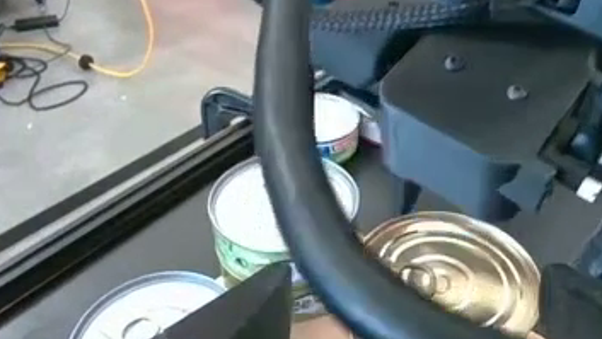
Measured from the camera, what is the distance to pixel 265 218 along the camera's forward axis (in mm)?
310

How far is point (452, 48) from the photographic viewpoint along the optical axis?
0.524 ft

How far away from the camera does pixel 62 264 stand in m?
0.430

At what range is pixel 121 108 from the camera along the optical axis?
88.82 inches

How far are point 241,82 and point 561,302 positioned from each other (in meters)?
2.337

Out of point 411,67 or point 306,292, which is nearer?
point 411,67

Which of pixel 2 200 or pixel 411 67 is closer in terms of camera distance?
pixel 411 67

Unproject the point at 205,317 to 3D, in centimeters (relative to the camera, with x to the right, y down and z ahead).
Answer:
(-1.4, 2.1, 8.1)

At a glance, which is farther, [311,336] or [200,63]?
[200,63]

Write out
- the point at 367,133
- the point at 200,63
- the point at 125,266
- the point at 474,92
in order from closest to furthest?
1. the point at 474,92
2. the point at 125,266
3. the point at 367,133
4. the point at 200,63

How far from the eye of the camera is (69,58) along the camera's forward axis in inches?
102.05

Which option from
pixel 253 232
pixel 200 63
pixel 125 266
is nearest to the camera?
pixel 253 232

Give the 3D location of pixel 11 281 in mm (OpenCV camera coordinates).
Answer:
(-200, 79, 407)

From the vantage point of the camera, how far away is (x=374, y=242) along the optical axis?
10.53 inches

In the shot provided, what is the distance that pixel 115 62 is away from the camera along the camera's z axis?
2554 millimetres

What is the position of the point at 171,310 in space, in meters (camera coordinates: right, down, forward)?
(-0.068, 0.076, 0.302)

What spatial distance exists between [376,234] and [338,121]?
25.8cm

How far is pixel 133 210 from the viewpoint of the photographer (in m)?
0.469

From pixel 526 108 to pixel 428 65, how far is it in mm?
31

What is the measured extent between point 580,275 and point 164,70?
251.6 centimetres

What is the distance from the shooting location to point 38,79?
96.72 inches

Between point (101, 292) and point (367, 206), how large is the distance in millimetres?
215

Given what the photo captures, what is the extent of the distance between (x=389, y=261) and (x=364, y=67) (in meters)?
0.097
